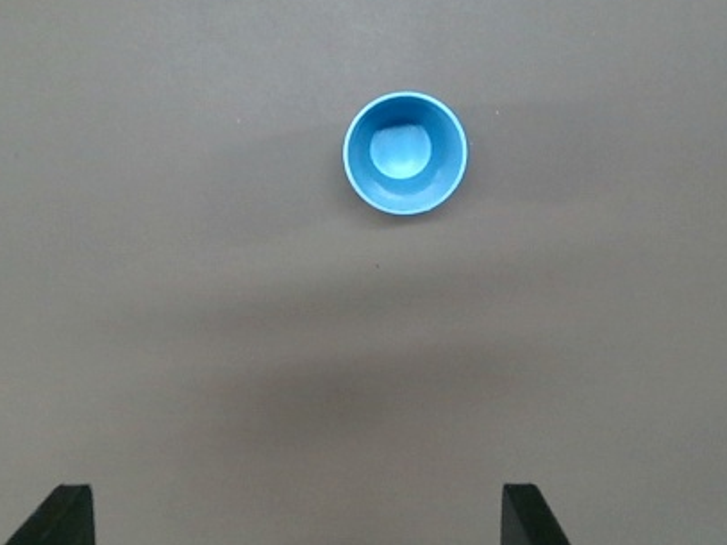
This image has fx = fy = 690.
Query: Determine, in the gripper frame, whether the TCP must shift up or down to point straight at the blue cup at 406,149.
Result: Up
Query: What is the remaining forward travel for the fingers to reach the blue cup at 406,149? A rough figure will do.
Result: 16 inches
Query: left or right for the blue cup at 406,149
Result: Right
